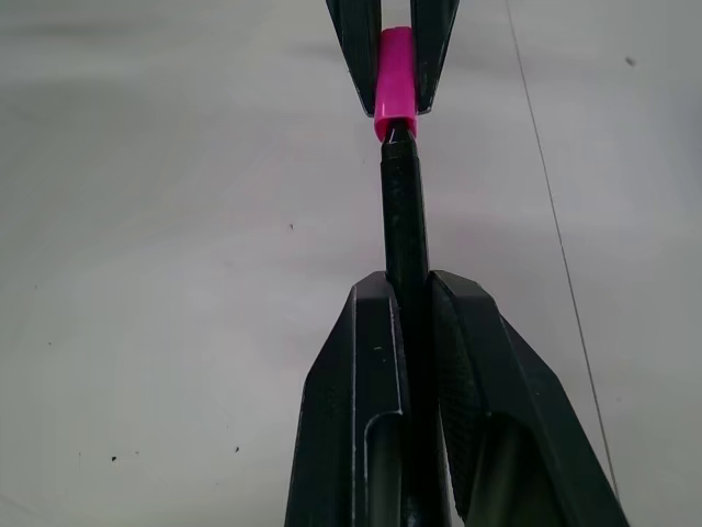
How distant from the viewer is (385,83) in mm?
104

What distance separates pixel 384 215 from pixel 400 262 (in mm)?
14

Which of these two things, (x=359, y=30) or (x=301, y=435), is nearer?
(x=301, y=435)

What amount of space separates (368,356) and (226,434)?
0.523 feet

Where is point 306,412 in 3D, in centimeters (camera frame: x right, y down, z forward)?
(-0.5, 2.1, 6.1)

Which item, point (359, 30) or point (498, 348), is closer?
point (498, 348)

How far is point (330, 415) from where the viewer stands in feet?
0.20

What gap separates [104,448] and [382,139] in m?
0.18

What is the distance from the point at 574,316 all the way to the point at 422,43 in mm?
180

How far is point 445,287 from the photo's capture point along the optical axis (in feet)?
0.27

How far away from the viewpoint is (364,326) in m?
0.07

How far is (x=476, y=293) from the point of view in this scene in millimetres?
79

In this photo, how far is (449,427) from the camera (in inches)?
2.84

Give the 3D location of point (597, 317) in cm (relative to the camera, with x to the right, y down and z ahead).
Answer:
(13.3, 2.9, 22.7)

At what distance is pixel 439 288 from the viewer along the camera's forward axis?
0.280 ft

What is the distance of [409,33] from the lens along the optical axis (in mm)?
108

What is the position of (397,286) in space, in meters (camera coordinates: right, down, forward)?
(0.011, 0.005, 0.091)

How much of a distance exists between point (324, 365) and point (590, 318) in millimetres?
208

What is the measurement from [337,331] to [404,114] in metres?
0.06

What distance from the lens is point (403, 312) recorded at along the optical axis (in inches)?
3.43
